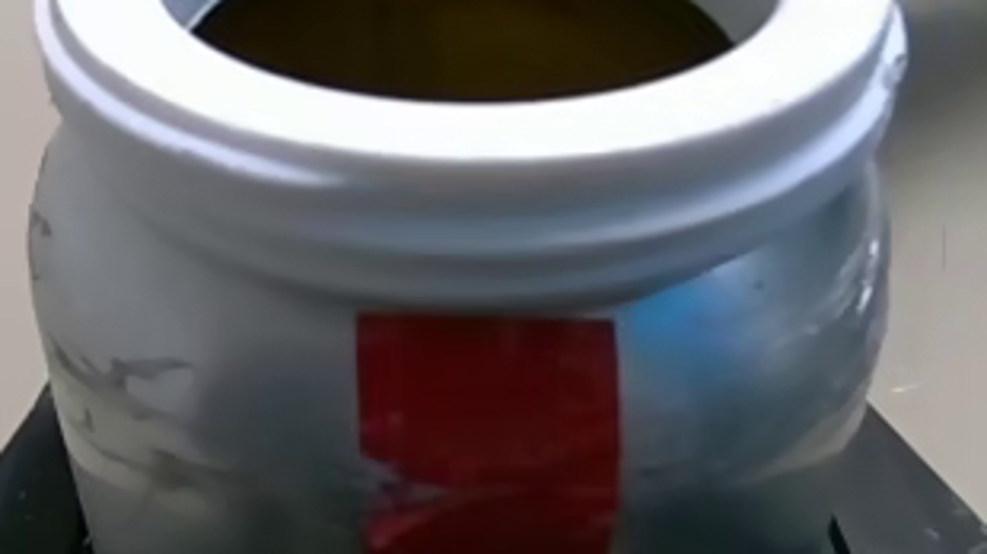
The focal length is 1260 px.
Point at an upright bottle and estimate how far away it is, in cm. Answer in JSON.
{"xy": [456, 466], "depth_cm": 6.5}
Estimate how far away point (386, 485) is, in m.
0.066
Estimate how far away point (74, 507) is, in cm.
9.1
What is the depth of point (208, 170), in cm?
6.2
